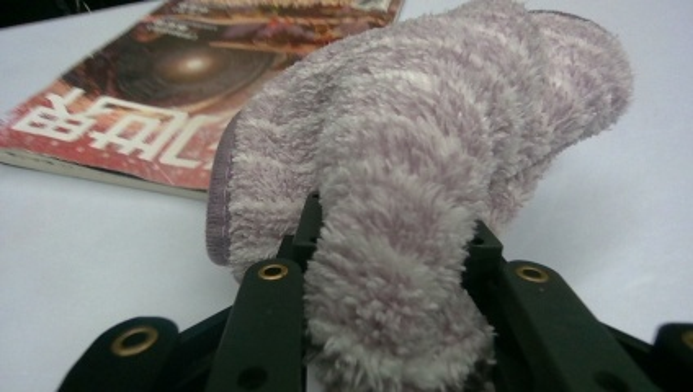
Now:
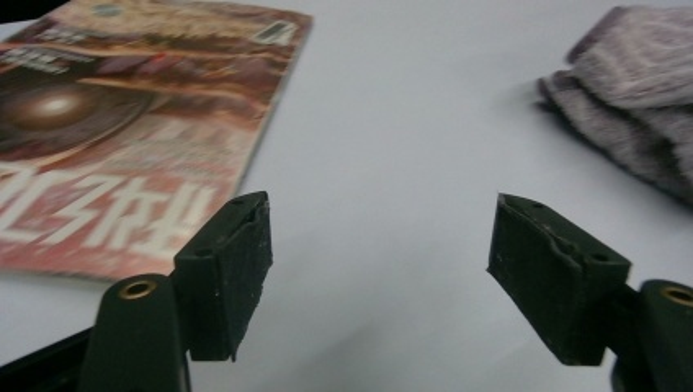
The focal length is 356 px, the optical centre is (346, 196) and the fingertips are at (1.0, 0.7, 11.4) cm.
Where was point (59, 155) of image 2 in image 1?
[204, 103]
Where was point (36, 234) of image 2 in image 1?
[197, 162]
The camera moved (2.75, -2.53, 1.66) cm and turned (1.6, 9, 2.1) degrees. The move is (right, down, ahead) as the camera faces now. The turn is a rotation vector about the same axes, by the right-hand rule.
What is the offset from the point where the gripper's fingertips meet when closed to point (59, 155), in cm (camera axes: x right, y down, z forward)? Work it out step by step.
In image 1: (204, 103)
Lens distortion: small
Corrected for the turn = (204, 103) rotated by (-1.6, -9, -2.1) degrees = (132, 113)
Disparity in x = 132 - 59 = 73 px
Pixels from centre = 132 - 346 = -214 px
Depth = (focal length × move right - pixels from centre × move ahead) / disparity = (356 × 2.75 - (-214) × 1.66) / 73 = (979 - (-355.24)) / 73 = 1334.24 / 73 = 18.3 cm
Right of the camera ≈ -15.0 cm
Down from the camera ≈ -2.1 cm
From the fingertips = (right, down, depth) - fingertips = (-15.0, -2.1, 18.3) - (1.0, 0.7, 11.4) = (-16.0, -2.8, 6.9) cm
Is that point where the fingertips would close? no
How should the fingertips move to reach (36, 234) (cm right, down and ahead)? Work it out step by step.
In image 1: (197, 162)
Lens distortion: small
Corrected for the turn = (197, 162) rotated by (-1.6, -9, -2.1) degrees = (125, 177)
Disparity in x = 125 - 36 = 89 px
Pixels from centre = 125 - 346 = -221 px
Depth = (focal length × move right - pixels from centre × move ahead) / disparity = (356 × 2.75 - (-221) × 1.66) / 89 = (979 - (-366.86)) / 89 = 1345.86 / 89 = 15.1 cm
Right of the camera ≈ -13.3 cm
Down from the camera ≈ 1.6 cm
From the fingertips = (right, down, depth) - fingertips = (-13.3, 1.6, 15.1) - (1.0, 0.7, 11.4) = (-14.3, 0.9, 3.7) cm
Is that point where the fingertips would close? no
